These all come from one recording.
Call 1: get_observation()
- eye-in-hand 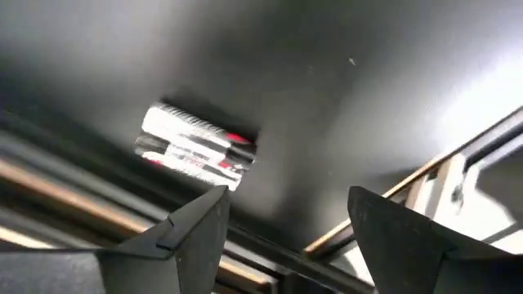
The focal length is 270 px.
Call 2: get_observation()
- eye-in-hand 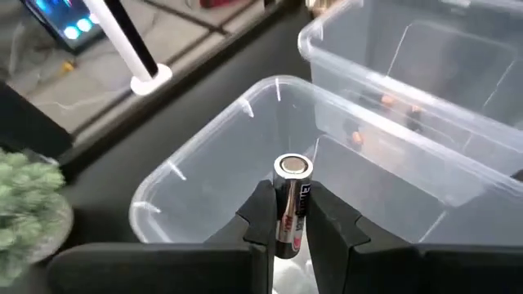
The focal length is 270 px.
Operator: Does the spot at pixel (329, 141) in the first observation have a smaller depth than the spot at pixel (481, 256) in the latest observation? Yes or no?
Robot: no
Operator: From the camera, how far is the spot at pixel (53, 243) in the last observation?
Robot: about 32.4 centimeters
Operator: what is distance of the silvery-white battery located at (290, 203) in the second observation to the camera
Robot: about 9.5 centimeters
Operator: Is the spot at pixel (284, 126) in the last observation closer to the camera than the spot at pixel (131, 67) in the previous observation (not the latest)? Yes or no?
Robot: no
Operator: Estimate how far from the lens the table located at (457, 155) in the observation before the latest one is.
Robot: about 13.6 centimeters
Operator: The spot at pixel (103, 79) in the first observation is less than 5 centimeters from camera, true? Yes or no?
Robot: no
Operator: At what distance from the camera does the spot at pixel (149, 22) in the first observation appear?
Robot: about 10.3 centimeters
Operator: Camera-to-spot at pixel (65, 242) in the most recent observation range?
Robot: about 33.5 centimeters
